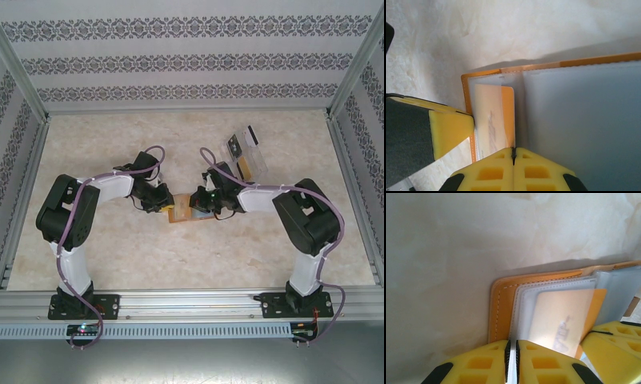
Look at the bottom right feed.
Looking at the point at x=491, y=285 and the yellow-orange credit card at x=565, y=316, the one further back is the yellow-orange credit card at x=565, y=316.
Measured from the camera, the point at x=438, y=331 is 6.7 centimetres away.
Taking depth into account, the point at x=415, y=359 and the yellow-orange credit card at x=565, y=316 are 9.0 centimetres apart.
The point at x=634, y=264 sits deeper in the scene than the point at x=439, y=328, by 6.8 centimetres.
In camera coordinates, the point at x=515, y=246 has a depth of 6.9 centimetres.
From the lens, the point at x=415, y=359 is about 6.7 centimetres away.
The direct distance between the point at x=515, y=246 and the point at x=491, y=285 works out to 2.1 centimetres.
